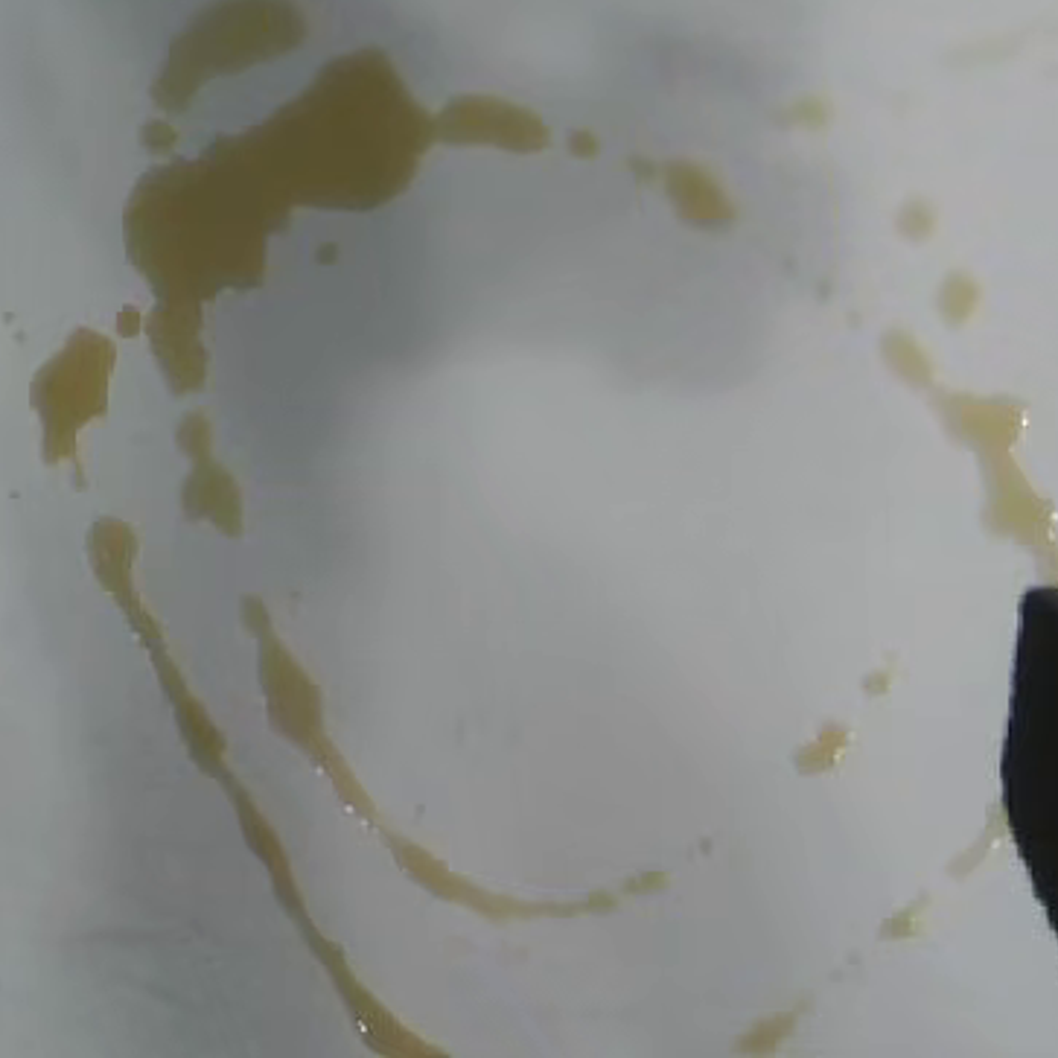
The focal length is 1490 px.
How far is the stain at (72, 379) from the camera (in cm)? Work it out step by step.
Real span ≈ 3.0 cm
Edges: (48, 462), (88, 328)
Apparent span = √((88 - 48)² + (462 - 328)²) = 140 px
Distance = focal length × real span / apparent span = 1490 × 3.0 / 140 = 31.9 cm
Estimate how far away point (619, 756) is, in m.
0.277
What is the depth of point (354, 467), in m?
0.288
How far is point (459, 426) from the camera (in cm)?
28.0
